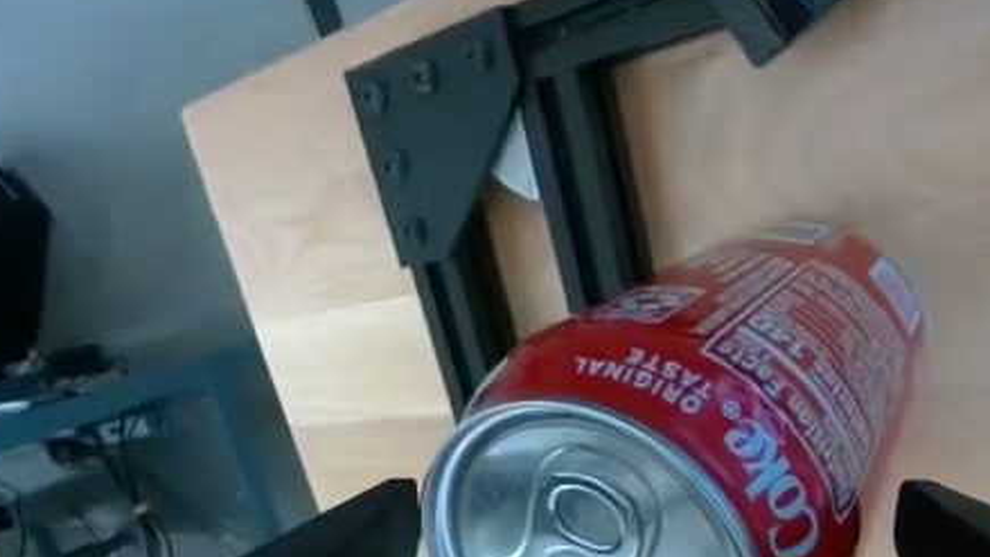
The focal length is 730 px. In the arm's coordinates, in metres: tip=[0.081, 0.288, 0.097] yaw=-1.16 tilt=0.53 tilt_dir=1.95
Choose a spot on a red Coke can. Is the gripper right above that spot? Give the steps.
Red Coke can: at (682, 542)
Where the gripper would land: (653, 509)
Offset right in the picture ≈ 0.011 m
Offset up in the picture ≈ 0.006 m (measured parallel to the ground, though from here the point appears below the landing spot)
Picture right, in the arm's axes = (cos(yaw), sin(yaw)) = (cos(-1.16), sin(-1.16)) = (0.399, -0.917)
Picture up, in the arm's axes = (-sin(yaw), cos(yaw)) = (0.917, 0.399)
Move = offset right × picture right + offset up × picture up = 0.011 × (0.399, -0.917) + 0.006 × (0.917, 0.399) = (0.010, -0.008) m
New position = tip + move = (0.081, 0.288) + (0.010, -0.008) = (0.091, 0.280) m
Length of the move = √(0.010² + (-0.008)²) = 0.013 m
Lined up (within 0.02 m)? 0.013 < 0.02, so yes
